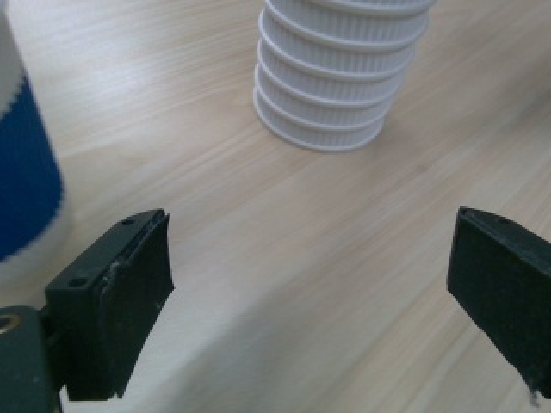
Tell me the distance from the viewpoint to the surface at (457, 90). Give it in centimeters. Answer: 25 centimeters
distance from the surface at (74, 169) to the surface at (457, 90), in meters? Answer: 0.24 meters
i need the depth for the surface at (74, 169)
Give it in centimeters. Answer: 17 centimeters
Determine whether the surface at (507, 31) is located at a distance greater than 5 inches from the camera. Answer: Yes
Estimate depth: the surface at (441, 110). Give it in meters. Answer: 0.24 meters
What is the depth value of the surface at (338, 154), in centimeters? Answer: 20 centimeters
